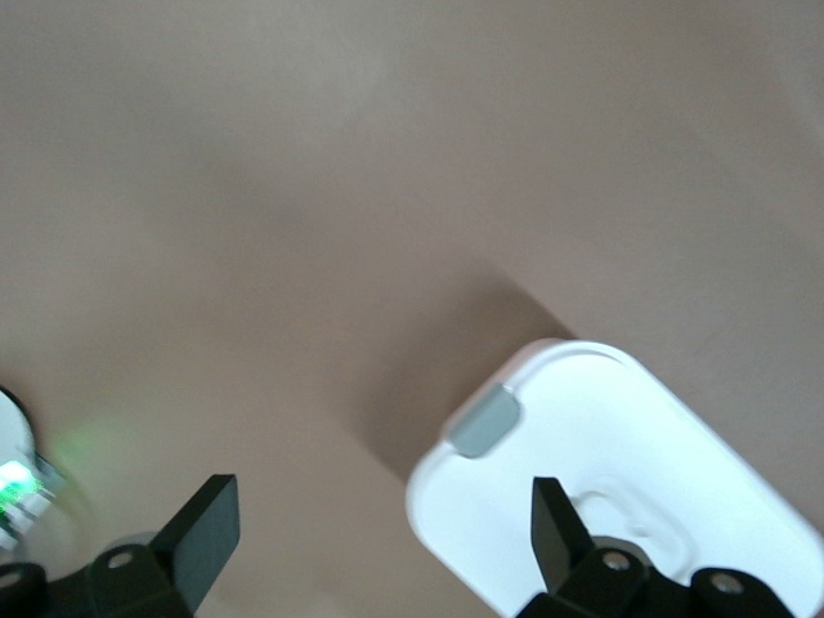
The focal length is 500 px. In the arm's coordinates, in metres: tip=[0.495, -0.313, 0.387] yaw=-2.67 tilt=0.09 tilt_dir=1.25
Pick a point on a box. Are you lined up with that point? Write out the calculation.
Box: at (644, 437)
Where the gripper would land: (428, 318)
Error right in the picture ≈ 0.177 m
Error up in the picture ≈ -0.073 m
Picture right, in the arm's axes = (cos(yaw), sin(yaw)) = (cos(-2.67), sin(-2.67)) = (-0.891, -0.454)
Picture up, in the arm's axes = (-sin(yaw), cos(yaw)) = (0.454, -0.891)
Move = error right × picture right + error up × picture up = 0.177 × (-0.891, -0.454) + (-0.073) × (0.454, -0.891) = (-0.191, -0.015) m
Target = tip + move = (0.495, -0.313) + (-0.191, -0.015) = (0.304, -0.328) m
Distance to move = √((-0.191)² + (-0.015)²) = 0.192 m
Lined up (within 0.02 m)? 0.192 ≥ 0.02, so no
